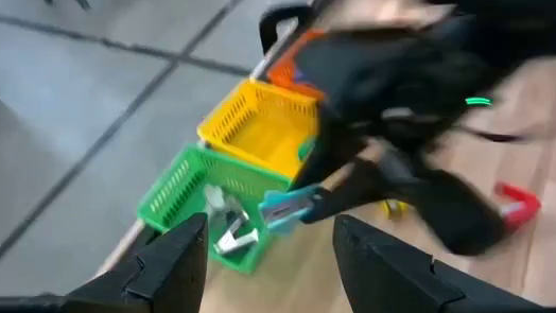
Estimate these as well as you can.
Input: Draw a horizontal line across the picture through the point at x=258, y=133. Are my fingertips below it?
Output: Yes.
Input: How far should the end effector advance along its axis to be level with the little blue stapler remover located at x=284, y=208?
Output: 146 mm ahead.
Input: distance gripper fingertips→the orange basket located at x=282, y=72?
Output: My estimate: 413 mm.
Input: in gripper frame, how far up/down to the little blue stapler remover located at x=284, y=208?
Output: You'd move 59 mm down.
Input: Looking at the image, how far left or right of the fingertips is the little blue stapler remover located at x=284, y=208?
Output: 23 mm to the right or so.
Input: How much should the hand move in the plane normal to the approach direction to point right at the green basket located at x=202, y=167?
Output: Move the gripper 62 mm to the left and 86 mm down.
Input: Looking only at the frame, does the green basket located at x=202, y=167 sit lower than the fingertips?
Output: No.
